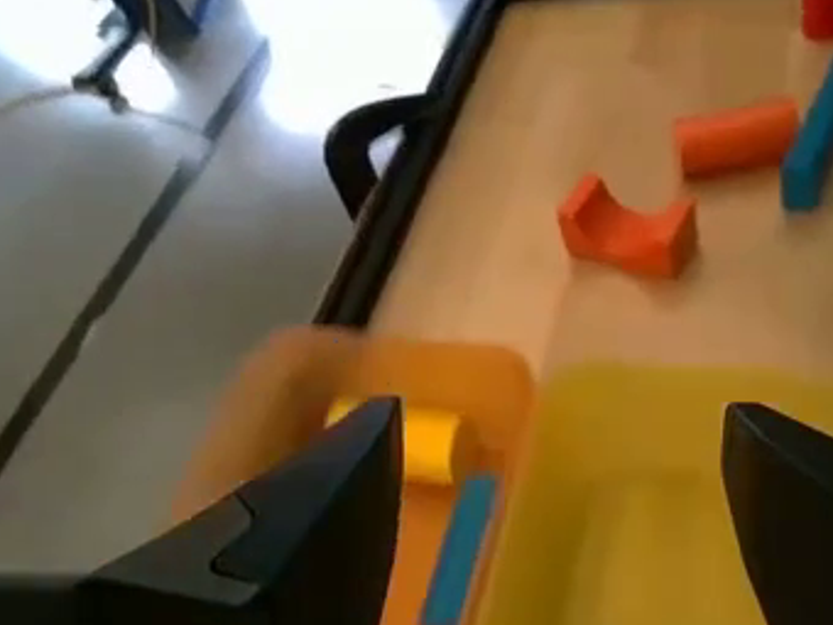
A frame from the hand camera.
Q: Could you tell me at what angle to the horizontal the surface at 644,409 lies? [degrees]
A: 82 deg.
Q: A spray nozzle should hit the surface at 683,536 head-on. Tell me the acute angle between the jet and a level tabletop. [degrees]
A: 89 deg.
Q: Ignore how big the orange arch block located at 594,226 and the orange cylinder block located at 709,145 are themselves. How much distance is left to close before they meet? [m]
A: 0.037 m.
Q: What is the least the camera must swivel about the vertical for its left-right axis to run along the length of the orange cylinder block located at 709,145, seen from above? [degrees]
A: 3 deg.
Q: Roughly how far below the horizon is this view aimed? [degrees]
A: 48 deg.
